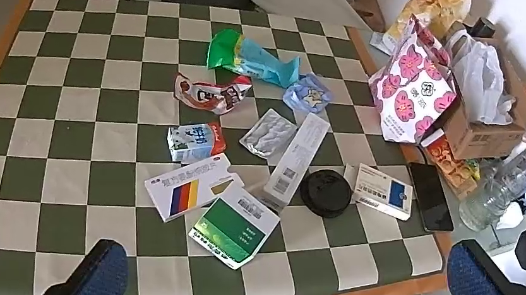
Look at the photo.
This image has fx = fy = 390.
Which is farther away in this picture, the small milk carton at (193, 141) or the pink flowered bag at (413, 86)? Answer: The pink flowered bag.
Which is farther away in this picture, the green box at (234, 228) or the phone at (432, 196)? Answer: The phone.
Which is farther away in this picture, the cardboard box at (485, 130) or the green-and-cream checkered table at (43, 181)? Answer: The cardboard box.
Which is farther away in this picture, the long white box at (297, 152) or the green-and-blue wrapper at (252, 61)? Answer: The green-and-blue wrapper.
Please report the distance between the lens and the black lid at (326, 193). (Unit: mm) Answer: About 650 mm.
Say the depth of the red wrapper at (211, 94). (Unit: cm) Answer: About 71.8 cm.
